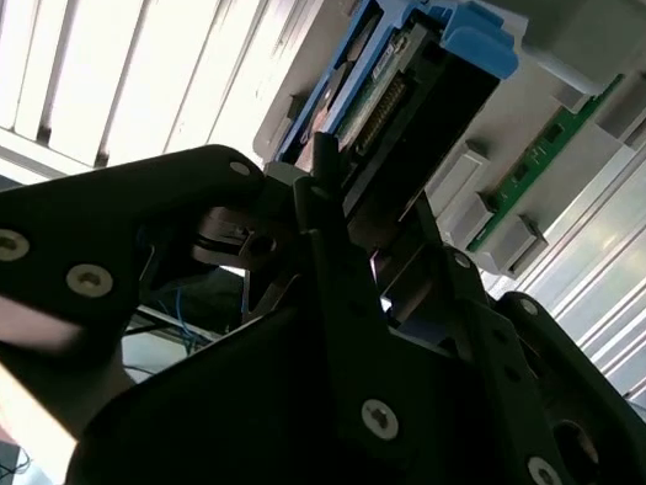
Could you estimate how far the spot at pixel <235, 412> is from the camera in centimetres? Around 6.7 centimetres.
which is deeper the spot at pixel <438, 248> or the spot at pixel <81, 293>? The spot at pixel <438, 248>.
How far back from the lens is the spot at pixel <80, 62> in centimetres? Around 29.4 centimetres.
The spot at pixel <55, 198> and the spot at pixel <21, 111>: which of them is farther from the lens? The spot at pixel <21, 111>.
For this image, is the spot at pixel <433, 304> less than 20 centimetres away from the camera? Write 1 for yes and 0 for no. 1
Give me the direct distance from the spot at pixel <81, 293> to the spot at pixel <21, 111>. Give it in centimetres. Around 30.8 centimetres.
